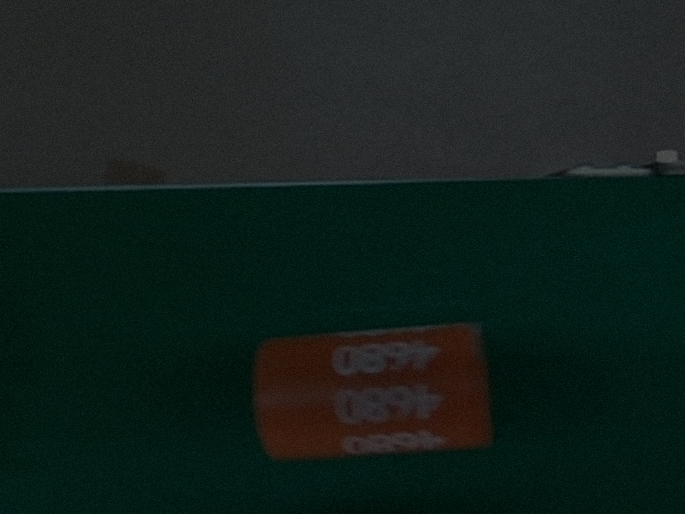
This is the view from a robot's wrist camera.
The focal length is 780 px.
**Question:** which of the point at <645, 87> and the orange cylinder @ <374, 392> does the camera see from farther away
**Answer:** the point at <645, 87>

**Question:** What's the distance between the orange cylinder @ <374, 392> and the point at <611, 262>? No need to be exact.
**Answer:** around 104 millimetres

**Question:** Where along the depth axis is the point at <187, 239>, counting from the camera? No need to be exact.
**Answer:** around 307 millimetres

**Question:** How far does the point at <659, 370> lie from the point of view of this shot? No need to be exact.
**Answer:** around 288 millimetres

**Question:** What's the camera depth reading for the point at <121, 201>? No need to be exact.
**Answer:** around 309 millimetres

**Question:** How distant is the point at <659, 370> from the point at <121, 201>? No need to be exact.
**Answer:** around 217 millimetres

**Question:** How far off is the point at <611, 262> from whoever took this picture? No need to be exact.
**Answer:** around 287 millimetres

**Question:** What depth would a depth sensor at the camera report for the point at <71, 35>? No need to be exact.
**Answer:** around 381 millimetres

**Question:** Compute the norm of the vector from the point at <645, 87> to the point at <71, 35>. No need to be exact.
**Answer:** around 265 millimetres

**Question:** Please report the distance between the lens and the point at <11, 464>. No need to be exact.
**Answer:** around 321 millimetres

